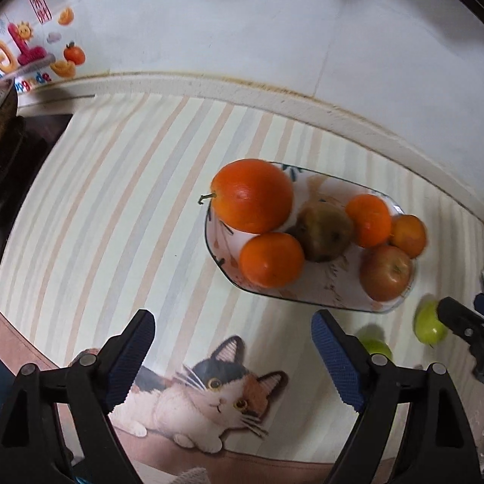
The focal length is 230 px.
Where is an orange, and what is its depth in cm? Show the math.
Position in the image: (271, 260)
Edges: (238, 260), (304, 260)
Apparent size = 304 - 238 = 66 px
True size ≈ 6.2 cm
Depth = focal length × true size / apparent size = 230 × 6.2 / 66 = 21.6 cm
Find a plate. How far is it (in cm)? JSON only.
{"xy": [330, 284], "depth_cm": 24.9}
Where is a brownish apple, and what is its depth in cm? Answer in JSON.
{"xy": [385, 272], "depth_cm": 19.8}
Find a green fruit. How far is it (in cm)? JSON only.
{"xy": [423, 328], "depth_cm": 21.3}
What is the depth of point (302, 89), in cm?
27.1
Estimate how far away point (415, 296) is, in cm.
25.2
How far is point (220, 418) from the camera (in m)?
0.219
